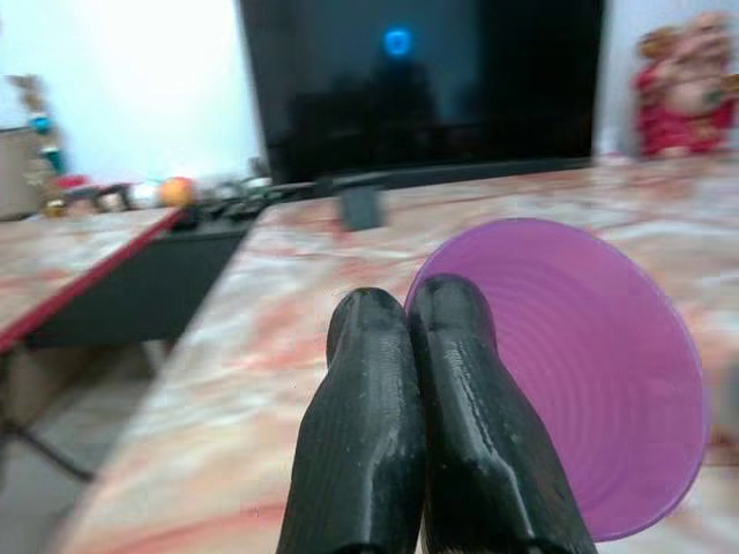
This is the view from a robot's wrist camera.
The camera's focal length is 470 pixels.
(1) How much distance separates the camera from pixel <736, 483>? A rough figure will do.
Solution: Estimated at 24 cm.
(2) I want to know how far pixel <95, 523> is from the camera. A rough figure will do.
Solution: It's 26 cm away.
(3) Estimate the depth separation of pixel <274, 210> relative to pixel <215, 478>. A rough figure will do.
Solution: By about 62 cm.
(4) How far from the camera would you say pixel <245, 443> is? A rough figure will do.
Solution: Pixel <245, 443> sits about 31 cm away.
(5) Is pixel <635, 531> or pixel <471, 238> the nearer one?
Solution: I'd say pixel <635, 531>.
